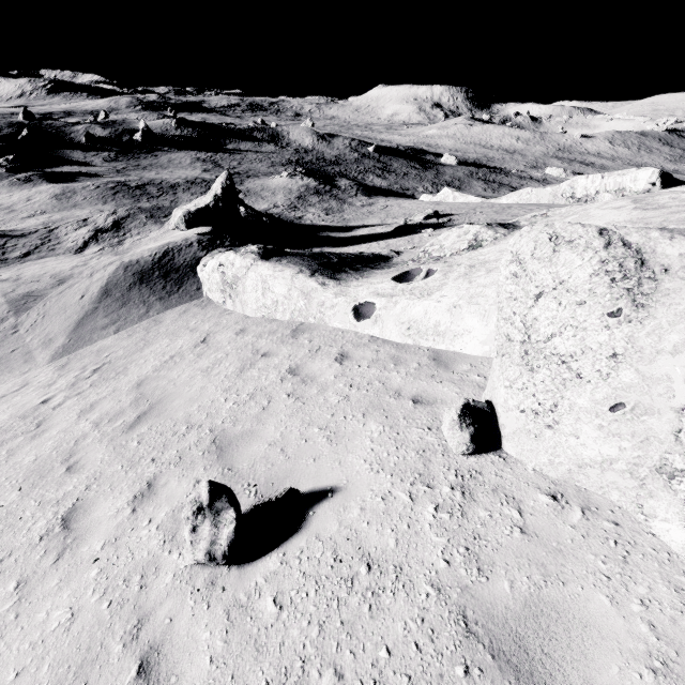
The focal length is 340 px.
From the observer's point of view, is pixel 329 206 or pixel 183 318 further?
pixel 329 206

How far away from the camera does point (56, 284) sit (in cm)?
1695

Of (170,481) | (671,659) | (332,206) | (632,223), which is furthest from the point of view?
(332,206)

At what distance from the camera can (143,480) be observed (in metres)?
5.17

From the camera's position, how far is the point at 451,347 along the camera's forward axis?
657 centimetres

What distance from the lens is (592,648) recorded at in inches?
90.5

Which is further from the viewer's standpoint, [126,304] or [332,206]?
[332,206]

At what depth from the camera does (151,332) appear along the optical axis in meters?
11.8

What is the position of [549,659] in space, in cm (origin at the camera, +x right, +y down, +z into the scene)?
(139, 213, 230)

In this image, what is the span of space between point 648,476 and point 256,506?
3.95 meters

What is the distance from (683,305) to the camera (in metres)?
2.70

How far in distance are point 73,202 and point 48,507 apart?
4591cm

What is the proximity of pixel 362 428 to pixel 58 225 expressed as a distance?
32.4 metres

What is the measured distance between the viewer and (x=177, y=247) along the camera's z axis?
17.2 metres

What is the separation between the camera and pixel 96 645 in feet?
10.4

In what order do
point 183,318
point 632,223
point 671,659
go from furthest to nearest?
point 183,318 → point 632,223 → point 671,659

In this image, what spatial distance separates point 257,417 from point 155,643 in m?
3.24

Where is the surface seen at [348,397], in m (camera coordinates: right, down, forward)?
(0.10, 0.94, 5.86)

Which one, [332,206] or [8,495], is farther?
[332,206]

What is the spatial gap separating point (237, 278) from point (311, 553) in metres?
10.1

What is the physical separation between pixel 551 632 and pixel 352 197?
50.4 m

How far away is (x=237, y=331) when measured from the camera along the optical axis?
10383 mm

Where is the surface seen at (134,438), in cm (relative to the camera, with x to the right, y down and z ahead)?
(-382, 176, 629)
